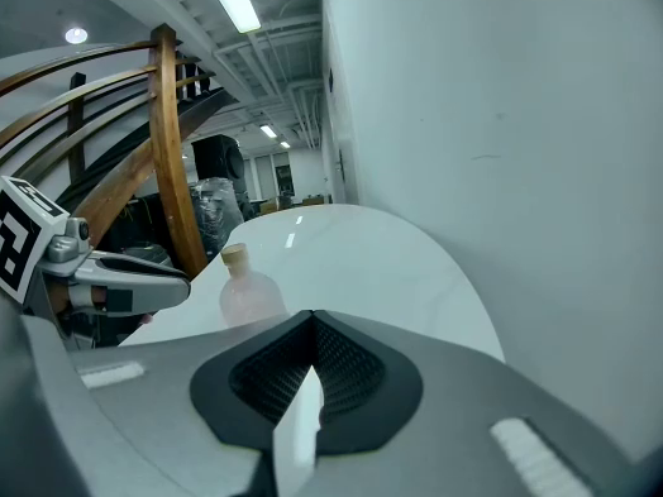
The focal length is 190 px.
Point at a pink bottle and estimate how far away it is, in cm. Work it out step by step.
Location: (244, 290)
Endpoints: (237, 242), (256, 320)
Apparent size = √((256 − 237)² + (320 − 242)²) = 80 px
Real size ≈ 8.6 cm
Depth = focal length × real size / apparent size = 190 × 8.6 / 80 = 20.4 cm
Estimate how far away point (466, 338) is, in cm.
14.4
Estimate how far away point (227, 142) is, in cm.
225.2
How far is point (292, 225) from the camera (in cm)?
68.9
